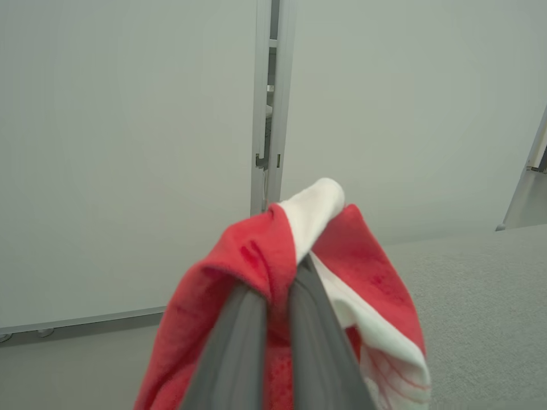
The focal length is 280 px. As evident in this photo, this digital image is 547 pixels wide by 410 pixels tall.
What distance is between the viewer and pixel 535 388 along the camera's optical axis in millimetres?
278

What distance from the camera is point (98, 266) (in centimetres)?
66.1

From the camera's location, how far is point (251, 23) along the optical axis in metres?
0.581

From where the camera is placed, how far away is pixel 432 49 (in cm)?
72.4

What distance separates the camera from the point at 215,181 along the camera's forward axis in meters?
0.681

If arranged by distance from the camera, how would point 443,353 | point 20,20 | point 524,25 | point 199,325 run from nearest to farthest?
point 199,325
point 443,353
point 20,20
point 524,25

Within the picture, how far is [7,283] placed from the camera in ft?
1.986

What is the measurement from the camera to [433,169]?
872 mm

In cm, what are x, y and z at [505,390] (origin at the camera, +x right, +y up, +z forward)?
(23.9, -19.1, 27.7)

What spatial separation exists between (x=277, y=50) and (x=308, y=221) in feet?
2.074

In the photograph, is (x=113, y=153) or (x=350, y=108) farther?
(x=350, y=108)

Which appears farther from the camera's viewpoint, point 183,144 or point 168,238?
point 168,238

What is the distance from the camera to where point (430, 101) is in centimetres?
78.0

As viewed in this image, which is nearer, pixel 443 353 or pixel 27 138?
pixel 443 353

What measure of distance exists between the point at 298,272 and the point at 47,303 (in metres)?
0.829

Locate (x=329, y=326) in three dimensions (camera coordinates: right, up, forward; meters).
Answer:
(0.013, -0.027, 0.063)

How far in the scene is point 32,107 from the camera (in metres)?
0.509

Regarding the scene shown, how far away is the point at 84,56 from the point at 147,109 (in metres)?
0.142

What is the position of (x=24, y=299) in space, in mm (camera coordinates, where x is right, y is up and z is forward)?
(-593, -226, 630)

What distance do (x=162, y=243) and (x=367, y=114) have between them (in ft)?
2.058

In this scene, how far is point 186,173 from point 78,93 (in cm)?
26.1

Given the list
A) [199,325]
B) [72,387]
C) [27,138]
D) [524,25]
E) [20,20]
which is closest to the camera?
[199,325]

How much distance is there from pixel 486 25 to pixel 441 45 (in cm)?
16.1
